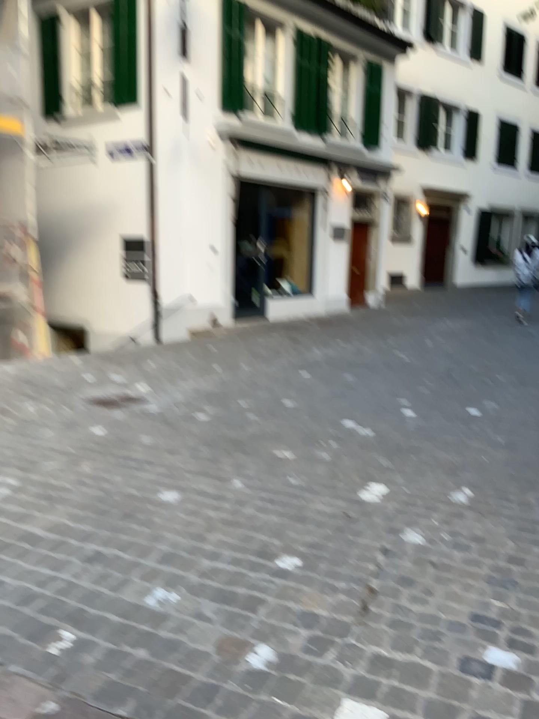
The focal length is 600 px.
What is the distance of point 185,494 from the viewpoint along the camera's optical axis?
2.97 m

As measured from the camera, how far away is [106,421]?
14.2 ft

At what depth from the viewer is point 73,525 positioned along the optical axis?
2621 mm

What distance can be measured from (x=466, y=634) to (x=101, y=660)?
44.0 inches

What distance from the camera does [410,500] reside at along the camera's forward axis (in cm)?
293

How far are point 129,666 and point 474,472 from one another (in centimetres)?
226

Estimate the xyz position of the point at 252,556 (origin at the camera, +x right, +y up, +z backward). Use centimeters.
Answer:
(-6, -81, -236)

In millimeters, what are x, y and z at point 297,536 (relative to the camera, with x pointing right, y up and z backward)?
(123, -781, -2533)

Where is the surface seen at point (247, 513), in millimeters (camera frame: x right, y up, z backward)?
(-98, -746, -2754)

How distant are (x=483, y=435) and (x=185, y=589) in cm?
265

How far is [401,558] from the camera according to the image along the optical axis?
2350 mm

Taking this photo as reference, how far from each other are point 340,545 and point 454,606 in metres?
0.55

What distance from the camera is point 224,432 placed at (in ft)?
13.4

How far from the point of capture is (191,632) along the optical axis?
6.20 feet

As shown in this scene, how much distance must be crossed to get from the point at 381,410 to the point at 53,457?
2.48 meters

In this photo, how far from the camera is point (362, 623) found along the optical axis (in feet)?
6.33

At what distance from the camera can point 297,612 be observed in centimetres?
199
